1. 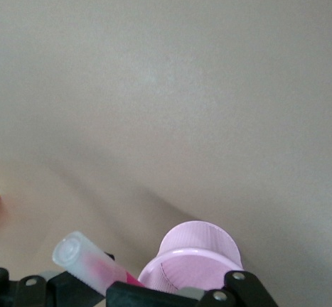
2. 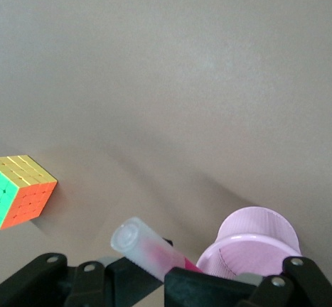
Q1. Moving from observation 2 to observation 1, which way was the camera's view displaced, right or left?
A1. right

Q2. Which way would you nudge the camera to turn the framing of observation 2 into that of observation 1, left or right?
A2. right

